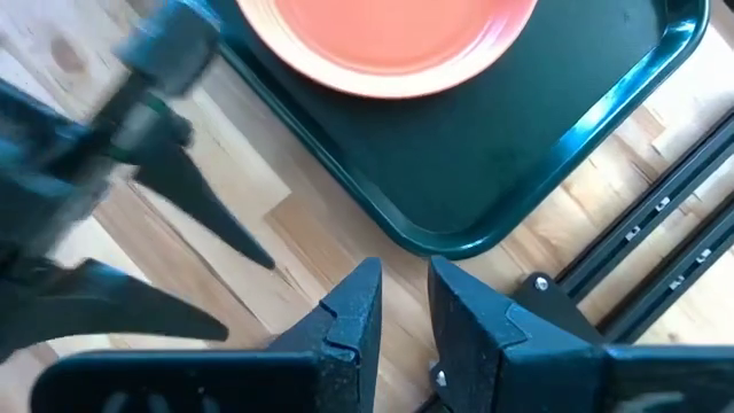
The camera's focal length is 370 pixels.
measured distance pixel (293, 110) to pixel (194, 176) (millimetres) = 158
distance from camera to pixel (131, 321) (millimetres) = 157
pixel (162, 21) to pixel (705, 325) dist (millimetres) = 448
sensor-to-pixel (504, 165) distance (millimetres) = 323
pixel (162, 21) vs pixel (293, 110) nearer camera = pixel (162, 21)
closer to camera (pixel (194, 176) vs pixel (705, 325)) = pixel (194, 176)
